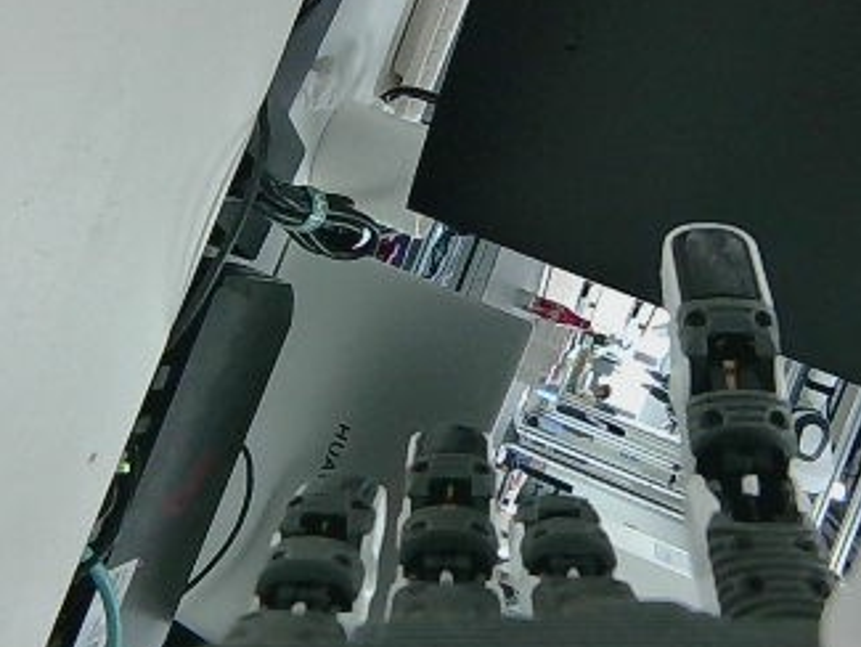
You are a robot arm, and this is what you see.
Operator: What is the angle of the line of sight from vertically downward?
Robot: About 81 degrees.
